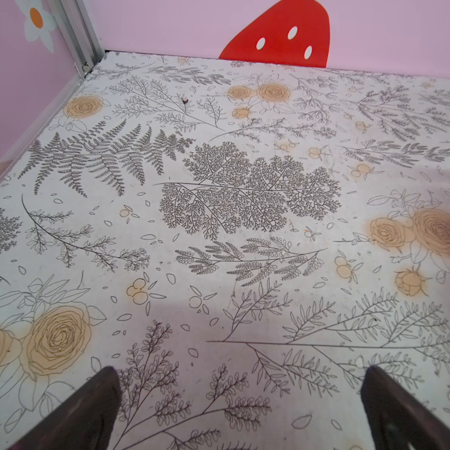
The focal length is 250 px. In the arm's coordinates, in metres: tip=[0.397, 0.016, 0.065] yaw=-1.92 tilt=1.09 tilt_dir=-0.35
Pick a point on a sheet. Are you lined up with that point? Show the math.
Sheet: pixel (229, 231)
Spot straight below the gripper: (245, 390)
Error right in the picture: about -0.012 m
Error up in the picture: about 0.094 m
Picture right, in the arm's axes = (cos(yaw), sin(yaw)) = (cos(-1.92), sin(-1.92)) = (-0.342, -0.940)
Picture up, in the arm's axes = (-sin(yaw), cos(yaw)) = (0.940, -0.342)
Move = error right * picture right + error up * picture up = -0.012 * (-0.342, -0.940) + 0.094 * (0.940, -0.342) = (0.092, -0.021) m
New position = tip + move = (0.397, 0.016) + (0.092, -0.021) = (0.489, -0.005) m
Length of the move = sqrt(0.092^2 + (-0.021)^2) = 0.094 m
Lined up (within 0.02 m)? 0.094 >= 0.02, so no
